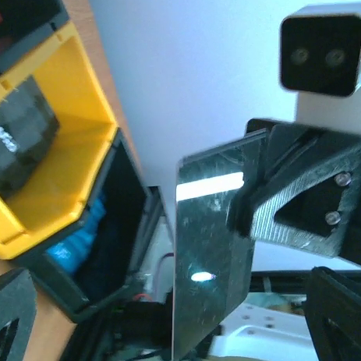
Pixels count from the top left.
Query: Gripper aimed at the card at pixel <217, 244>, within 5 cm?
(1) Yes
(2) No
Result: (1)
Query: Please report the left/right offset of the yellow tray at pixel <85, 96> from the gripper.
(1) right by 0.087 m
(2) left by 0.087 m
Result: (2)
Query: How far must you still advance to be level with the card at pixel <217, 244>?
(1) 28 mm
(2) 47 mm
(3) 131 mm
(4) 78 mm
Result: (1)
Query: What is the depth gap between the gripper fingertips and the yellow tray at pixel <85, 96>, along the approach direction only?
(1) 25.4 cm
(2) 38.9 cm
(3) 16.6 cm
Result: (1)
